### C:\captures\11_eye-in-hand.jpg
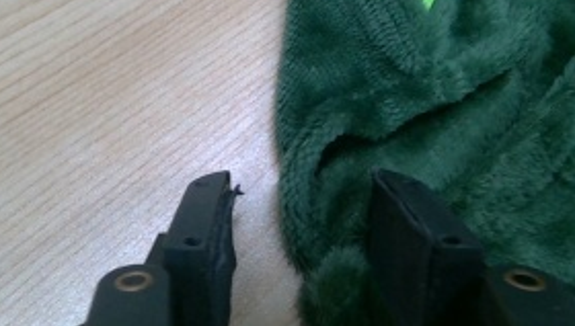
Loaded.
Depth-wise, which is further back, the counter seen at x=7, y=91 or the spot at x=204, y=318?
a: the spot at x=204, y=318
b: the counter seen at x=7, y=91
b
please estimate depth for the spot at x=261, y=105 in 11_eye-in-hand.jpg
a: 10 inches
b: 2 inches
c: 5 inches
c
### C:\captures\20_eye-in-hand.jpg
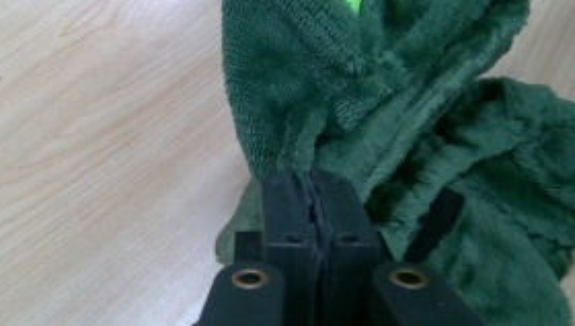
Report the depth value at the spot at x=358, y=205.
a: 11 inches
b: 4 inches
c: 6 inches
b
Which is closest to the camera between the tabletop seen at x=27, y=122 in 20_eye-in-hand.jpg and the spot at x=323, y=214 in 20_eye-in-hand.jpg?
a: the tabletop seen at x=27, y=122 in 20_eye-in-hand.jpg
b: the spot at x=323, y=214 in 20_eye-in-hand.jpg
b
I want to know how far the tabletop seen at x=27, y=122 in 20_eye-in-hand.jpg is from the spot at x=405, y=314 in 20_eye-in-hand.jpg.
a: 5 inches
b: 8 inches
b
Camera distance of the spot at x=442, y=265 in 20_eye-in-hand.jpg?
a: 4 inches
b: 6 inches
b
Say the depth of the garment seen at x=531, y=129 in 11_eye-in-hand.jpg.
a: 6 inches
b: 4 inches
b
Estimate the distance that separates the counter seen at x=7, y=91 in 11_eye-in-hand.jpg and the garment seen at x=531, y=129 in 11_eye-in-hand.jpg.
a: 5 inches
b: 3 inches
a
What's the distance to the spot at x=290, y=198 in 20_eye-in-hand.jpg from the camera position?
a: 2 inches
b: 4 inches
b
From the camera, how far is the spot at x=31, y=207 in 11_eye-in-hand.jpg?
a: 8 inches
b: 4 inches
b
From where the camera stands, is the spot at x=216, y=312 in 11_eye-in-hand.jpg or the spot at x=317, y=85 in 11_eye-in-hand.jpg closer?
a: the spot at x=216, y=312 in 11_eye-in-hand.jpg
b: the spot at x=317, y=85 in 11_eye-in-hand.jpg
a
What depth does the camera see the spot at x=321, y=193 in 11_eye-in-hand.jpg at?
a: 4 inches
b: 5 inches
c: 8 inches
a
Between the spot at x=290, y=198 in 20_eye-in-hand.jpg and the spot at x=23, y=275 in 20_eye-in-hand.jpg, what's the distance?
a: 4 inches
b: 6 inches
b
